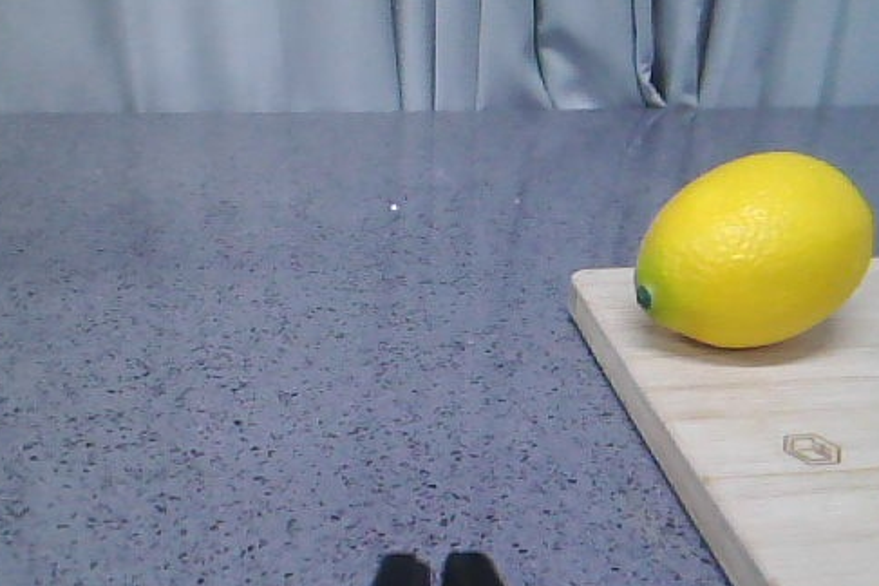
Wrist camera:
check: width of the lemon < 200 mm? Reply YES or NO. YES
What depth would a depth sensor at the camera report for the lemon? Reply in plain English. Looks like 293 mm.
